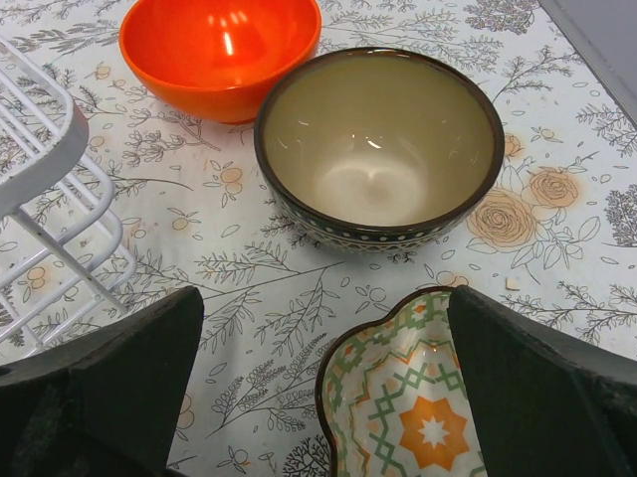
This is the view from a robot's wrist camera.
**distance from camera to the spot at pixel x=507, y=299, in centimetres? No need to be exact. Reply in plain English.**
The spot at pixel x=507, y=299 is at a depth of 22 centimetres.

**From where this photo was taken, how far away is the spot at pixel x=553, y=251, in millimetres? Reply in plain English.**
The camera is separated from the spot at pixel x=553, y=251 by 228 millimetres.

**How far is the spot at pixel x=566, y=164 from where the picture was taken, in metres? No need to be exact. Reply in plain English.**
Measured from the camera, the spot at pixel x=566, y=164 is 0.26 metres away.

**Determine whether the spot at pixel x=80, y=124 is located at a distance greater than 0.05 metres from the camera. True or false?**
true

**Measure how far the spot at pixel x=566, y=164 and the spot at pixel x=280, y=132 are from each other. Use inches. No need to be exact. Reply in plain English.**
distance from the spot at pixel x=566, y=164 to the spot at pixel x=280, y=132 is roughly 7 inches

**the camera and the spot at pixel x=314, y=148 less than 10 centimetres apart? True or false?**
false

